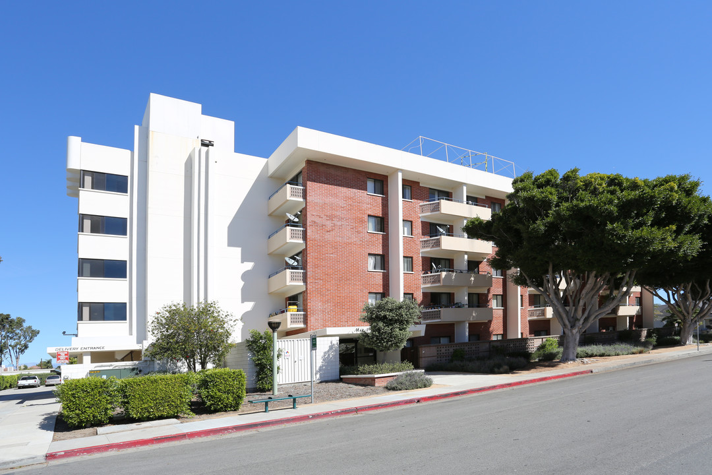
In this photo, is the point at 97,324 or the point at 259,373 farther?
the point at 97,324

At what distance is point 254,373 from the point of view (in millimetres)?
23422

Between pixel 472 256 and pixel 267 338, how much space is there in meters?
20.5

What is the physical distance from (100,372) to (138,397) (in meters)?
13.6

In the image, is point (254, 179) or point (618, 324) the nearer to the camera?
point (254, 179)

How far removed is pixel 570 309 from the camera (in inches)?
1220

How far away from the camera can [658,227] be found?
27.1m

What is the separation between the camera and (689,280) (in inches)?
1539

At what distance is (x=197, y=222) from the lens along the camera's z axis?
3181cm

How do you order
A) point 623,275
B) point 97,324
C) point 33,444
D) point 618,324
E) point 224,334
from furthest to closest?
point 618,324 > point 623,275 > point 97,324 > point 224,334 > point 33,444

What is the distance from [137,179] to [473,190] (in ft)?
79.6

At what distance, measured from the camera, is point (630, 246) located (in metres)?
24.6

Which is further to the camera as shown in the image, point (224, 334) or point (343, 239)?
point (343, 239)

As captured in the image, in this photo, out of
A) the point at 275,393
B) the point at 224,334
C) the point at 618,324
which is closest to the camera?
the point at 275,393

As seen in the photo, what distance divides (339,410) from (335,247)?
15472 millimetres

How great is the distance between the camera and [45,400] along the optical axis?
94.4ft

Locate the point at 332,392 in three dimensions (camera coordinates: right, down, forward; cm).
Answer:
(-98, 650, 2105)

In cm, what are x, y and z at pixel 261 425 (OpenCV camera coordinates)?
(-279, 552, 1480)

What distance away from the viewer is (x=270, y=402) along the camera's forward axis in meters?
19.4

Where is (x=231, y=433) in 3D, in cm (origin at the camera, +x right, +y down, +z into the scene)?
(-344, 544, 1393)

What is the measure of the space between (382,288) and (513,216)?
948cm

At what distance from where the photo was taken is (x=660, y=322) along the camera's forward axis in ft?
262

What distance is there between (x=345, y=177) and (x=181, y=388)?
755 inches
